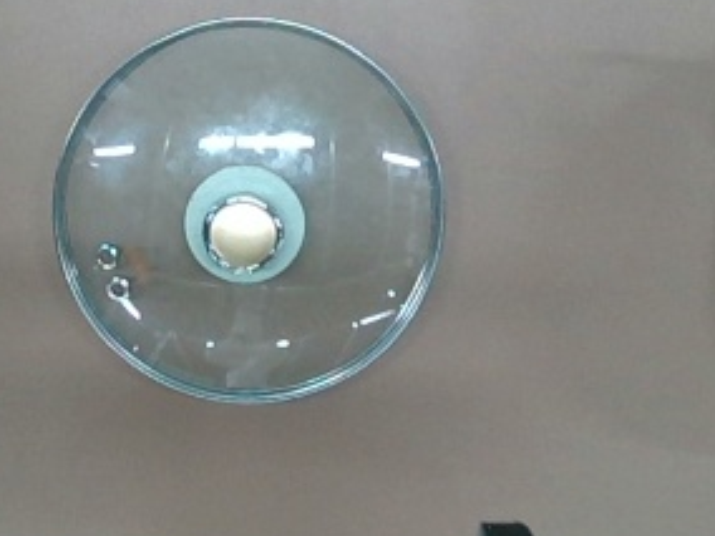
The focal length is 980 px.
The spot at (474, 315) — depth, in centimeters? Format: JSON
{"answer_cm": 62.4}
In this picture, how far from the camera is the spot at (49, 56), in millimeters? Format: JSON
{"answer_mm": 570}
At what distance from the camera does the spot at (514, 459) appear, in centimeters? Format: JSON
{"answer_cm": 64.5}
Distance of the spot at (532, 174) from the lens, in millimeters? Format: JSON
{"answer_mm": 608}
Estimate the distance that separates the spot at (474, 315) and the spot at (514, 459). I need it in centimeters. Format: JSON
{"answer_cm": 9.7}
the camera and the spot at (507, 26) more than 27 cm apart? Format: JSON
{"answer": true}
